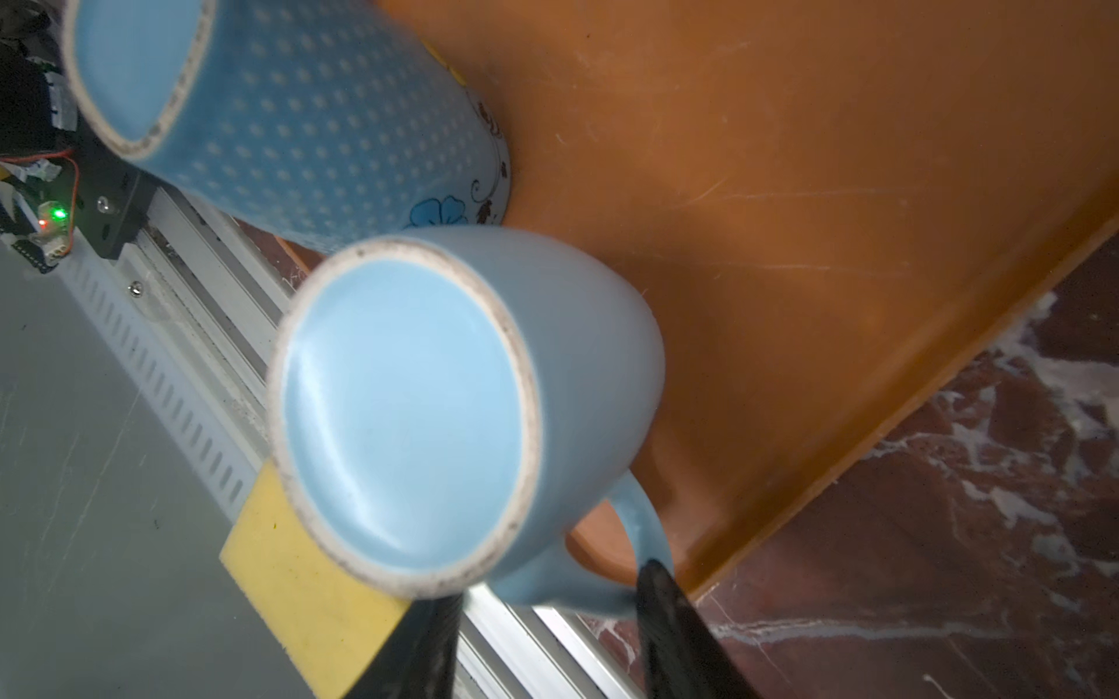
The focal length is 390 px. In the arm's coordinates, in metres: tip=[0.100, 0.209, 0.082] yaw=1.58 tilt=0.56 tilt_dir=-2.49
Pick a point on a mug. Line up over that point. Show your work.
Mug: pixel (289, 108)
Where the gripper would land: (603, 476)
Offset right in the picture ≈ -0.053 m
Offset up in the picture ≈ 0.103 m
Picture right, in the arm's axes = (cos(yaw), sin(yaw)) = (cos(1.58), sin(1.58)) = (-0.009, 1.000)
Picture up, in the arm's axes = (-sin(yaw), cos(yaw)) = (-1.000, -0.009)
Move = offset right × picture right + offset up × picture up = -0.053 × (-0.009, 1.000) + 0.103 × (-1.000, -0.009) = (-0.103, -0.054) m
Goal = tip + move = (0.100, 0.209) + (-0.103, -0.054) = (-0.003, 0.155) m
Length of the move = √((-0.103)² + (-0.054)²) = 0.116 m
Lined up before moving (within 0.02 m)? 0.116 ≥ 0.02, so no
